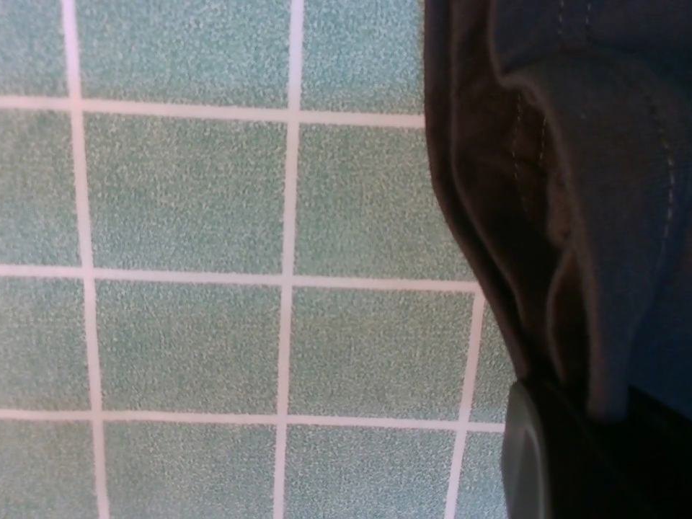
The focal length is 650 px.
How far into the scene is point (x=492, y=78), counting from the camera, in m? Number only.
0.138
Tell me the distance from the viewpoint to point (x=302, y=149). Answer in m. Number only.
0.147
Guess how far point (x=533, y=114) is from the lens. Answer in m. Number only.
0.138
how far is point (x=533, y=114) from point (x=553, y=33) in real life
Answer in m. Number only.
0.016
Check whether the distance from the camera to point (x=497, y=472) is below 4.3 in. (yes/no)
no
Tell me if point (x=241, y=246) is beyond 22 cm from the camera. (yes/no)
no
